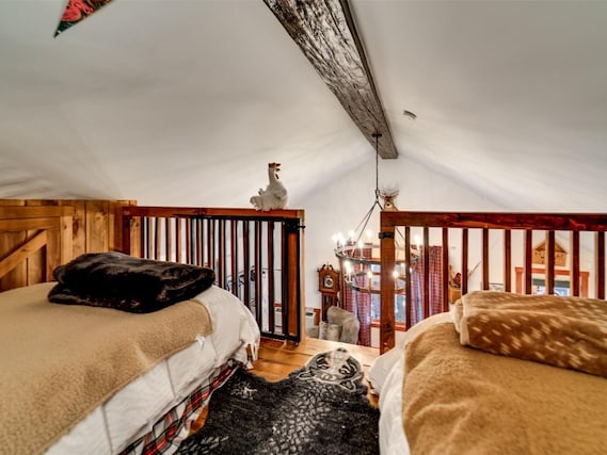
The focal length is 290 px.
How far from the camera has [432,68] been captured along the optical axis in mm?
1552

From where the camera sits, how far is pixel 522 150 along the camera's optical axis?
7.09 feet

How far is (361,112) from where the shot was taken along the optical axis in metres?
2.48

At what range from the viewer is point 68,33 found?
1.16 meters

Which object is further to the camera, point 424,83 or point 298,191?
point 298,191

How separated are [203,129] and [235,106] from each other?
32 centimetres

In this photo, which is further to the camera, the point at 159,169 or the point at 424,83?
the point at 159,169

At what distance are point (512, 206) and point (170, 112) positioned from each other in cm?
491

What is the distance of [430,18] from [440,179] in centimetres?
457

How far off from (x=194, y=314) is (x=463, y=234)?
4.70 feet

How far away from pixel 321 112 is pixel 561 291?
16.4ft

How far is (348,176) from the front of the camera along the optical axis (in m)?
5.99

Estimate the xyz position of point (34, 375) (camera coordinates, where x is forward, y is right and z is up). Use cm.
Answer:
(85, -75, -41)

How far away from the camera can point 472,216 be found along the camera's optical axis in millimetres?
1458

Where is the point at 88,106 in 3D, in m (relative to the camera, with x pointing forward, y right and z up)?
(1.58, -1.12, 0.64)

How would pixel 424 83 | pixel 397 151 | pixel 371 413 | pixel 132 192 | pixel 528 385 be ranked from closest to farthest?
pixel 528 385 < pixel 371 413 < pixel 424 83 < pixel 132 192 < pixel 397 151

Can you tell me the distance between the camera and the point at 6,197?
6.56 feet

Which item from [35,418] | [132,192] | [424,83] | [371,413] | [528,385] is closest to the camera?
[528,385]

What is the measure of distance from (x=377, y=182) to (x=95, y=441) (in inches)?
198

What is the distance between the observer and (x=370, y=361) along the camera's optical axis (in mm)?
1881

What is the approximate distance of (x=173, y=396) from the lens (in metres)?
1.23

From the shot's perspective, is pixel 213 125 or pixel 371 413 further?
pixel 213 125

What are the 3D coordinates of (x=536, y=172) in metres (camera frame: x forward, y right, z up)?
(2.46, 2.03, 0.48)
